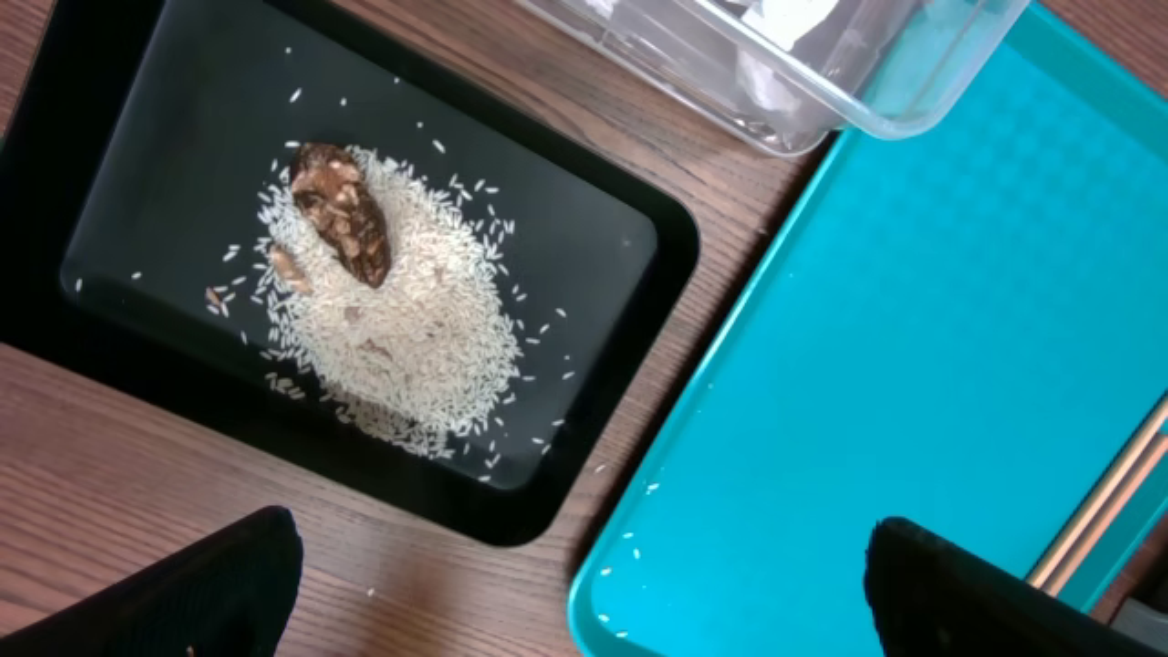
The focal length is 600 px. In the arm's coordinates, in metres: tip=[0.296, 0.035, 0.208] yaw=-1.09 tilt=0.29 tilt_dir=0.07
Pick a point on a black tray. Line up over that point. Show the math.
Black tray: at (156, 119)
Where the gripper would land: (535, 317)
Offset right in the picture ≈ -0.169 m
Offset up in the picture ≈ 0.091 m
Picture right, in the arm's axes = (cos(yaw), sin(yaw)) = (cos(-1.09), sin(-1.09)) = (0.462, -0.887)
Picture up, in the arm's axes = (-sin(yaw), cos(yaw)) = (0.887, 0.462)
Move = offset right · picture right + offset up · picture up = -0.169 · (0.462, -0.887) + 0.091 · (0.887, 0.462) = (0.003, 0.192) m
Target = tip + move = (0.296, 0.035) + (0.003, 0.192) = (0.299, 0.227) m
Length of the move = √(0.003² + 0.192²) = 0.192 m
Already lined up (within 0.02 m)? 0.192 ≥ 0.02, so no
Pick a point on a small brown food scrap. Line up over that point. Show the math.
Small brown food scrap: at (334, 201)
Where the gripper would land: (535, 317)
Offset right in the picture ≈ -0.087 m
Offset up in the picture ≈ 0.056 m
Picture right, in the arm's axes = (cos(yaw), sin(yaw)) = (cos(-1.09), sin(-1.09)) = (0.462, -0.887)
Picture up, in the arm's axes = (-sin(yaw), cos(yaw)) = (0.887, 0.462)
Move = offset right · picture right + offset up · picture up = -0.087 · (0.462, -0.887) + 0.056 · (0.887, 0.462) = (0.009, 0.103) m
Target = tip + move = (0.296, 0.035) + (0.009, 0.103) = (0.305, 0.138) m
Length of the move = √(0.009² + 0.103²) = 0.103 m
Already lined up (within 0.02 m)? 0.103 ≥ 0.02, so no
